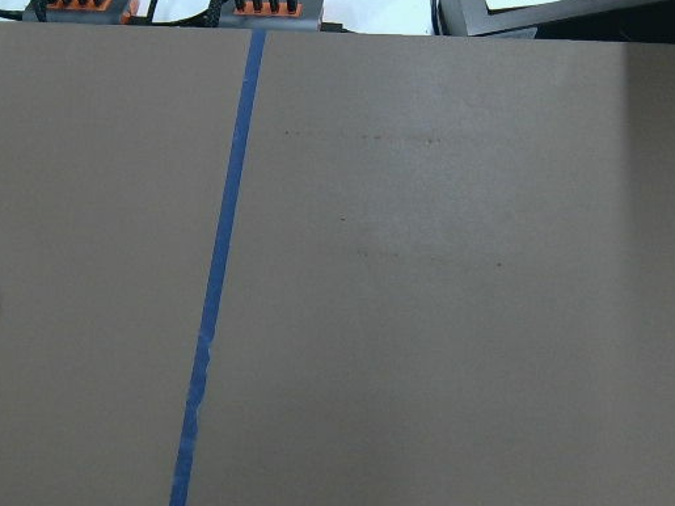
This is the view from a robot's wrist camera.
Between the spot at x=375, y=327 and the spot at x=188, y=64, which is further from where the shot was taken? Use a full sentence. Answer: Between the spot at x=188, y=64 and the spot at x=375, y=327, the one lying at greater depth is the spot at x=188, y=64.
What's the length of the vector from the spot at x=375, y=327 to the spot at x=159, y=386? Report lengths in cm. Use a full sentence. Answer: The segment joining the spot at x=375, y=327 and the spot at x=159, y=386 has a length of 13.8 cm.
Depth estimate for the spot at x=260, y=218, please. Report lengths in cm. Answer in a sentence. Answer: The distance from the camera to the spot at x=260, y=218 comes out to 39.4 cm.
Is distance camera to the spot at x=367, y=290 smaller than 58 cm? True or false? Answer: True
